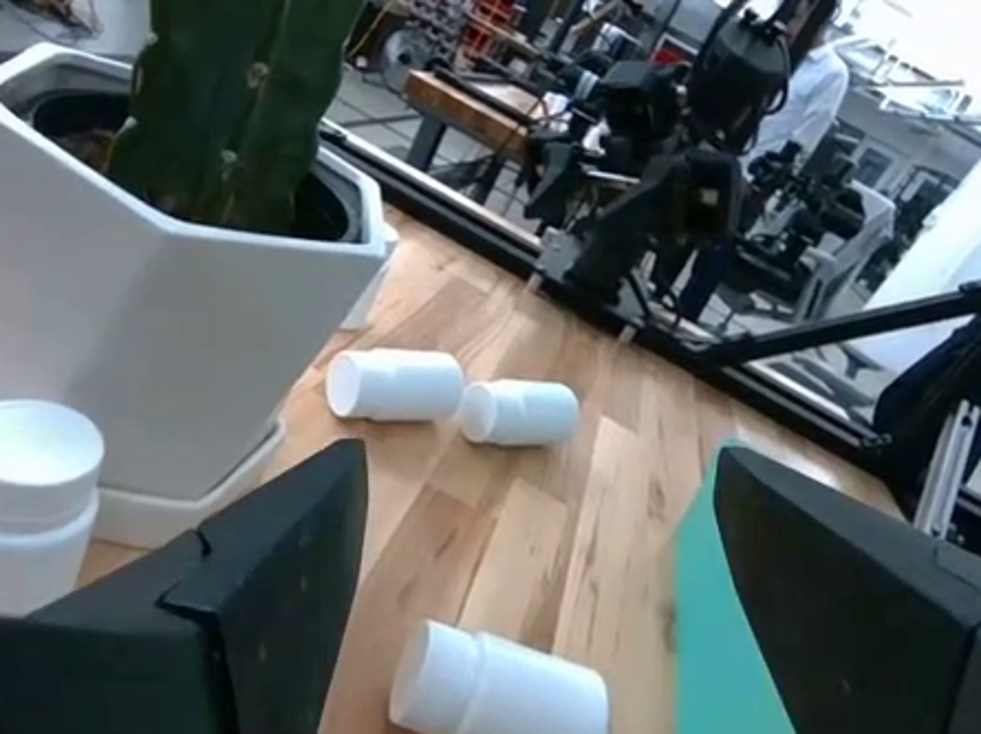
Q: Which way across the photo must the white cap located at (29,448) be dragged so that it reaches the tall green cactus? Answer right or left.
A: right
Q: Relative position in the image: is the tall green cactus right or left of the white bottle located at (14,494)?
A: right
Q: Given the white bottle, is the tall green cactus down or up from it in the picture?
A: up
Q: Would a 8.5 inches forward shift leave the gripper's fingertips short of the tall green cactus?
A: no
